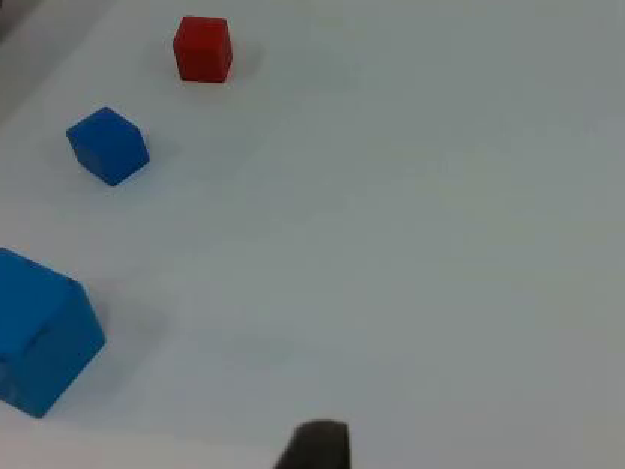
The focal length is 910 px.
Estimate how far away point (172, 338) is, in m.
0.465
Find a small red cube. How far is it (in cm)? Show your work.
Position in the image: (202, 47)
Opposite edges: (201, 82), (204, 16)
Apparent size = √((204 - 201)² + (82 - 16)²) = 66 px
True size ≈ 4.1 cm
Distance from the camera = focal length · true size / apparent size = 910 · 4.1 / 66 = 56.5 cm
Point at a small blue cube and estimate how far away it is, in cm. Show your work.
Position in the image: (110, 145)
Opposite edges: (89, 116), (129, 176)
Apparent size = √((129 - 89)² + (176 - 116)²) = 72 px
True size ≈ 4.0 cm
Distance from the camera = focal length · true size / apparent size = 910 · 4.0 / 72 = 50.6 cm
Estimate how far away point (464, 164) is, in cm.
54.3
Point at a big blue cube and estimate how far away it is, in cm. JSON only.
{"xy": [17, 331], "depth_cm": 40.8}
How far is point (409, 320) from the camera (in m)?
0.470
